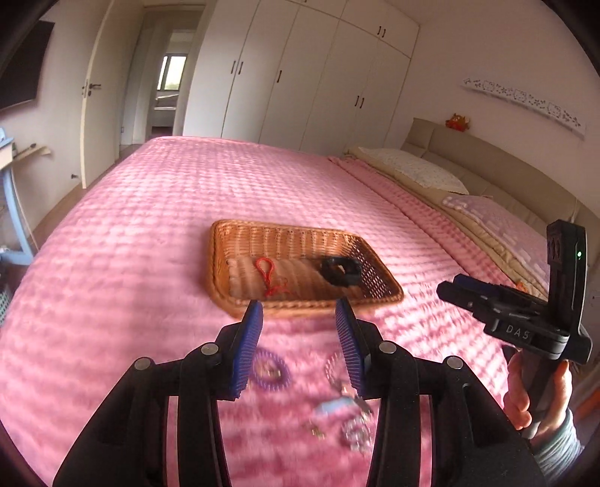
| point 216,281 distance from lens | 0.254m |
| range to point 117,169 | 0.575m |
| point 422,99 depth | 1.729m |
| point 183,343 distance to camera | 0.230m |
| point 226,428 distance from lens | 0.167m |
